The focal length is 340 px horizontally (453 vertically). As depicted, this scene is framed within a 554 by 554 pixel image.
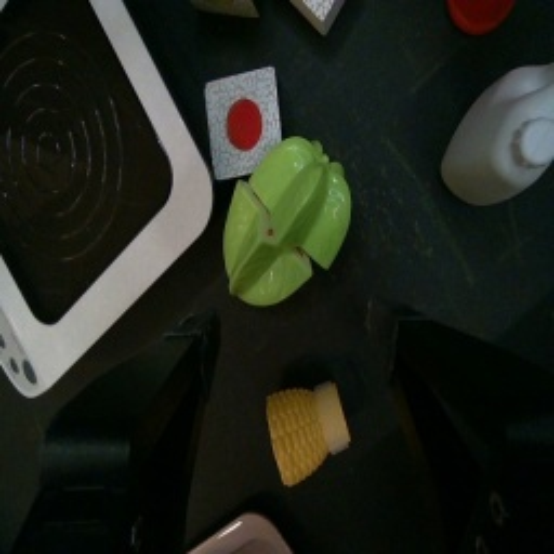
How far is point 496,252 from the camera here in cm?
17.5

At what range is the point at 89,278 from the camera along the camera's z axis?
0.626 feet

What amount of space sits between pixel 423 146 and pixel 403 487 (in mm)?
148

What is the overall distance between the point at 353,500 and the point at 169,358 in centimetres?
16.1

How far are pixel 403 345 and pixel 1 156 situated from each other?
0.22 m

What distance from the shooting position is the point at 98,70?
17.2cm

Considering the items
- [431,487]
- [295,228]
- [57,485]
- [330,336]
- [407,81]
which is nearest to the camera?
[57,485]

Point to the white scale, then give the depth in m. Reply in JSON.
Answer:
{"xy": [83, 174], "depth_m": 0.183}

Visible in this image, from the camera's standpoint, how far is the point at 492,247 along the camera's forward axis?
17.5 centimetres

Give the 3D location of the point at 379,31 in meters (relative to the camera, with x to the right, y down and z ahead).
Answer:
(0.052, -0.097, 0.172)

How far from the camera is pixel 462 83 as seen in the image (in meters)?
0.17

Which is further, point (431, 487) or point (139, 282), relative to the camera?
point (139, 282)

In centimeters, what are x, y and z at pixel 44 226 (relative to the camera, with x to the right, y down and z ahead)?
(-13.3, -2.5, 19.2)

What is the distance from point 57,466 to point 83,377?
19.4 cm

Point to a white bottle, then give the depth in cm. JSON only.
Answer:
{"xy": [513, 130], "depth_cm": 11.5}

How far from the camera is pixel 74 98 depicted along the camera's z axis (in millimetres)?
177

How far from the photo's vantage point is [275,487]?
221mm

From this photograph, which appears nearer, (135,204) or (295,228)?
(295,228)

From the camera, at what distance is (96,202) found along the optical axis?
0.601 feet
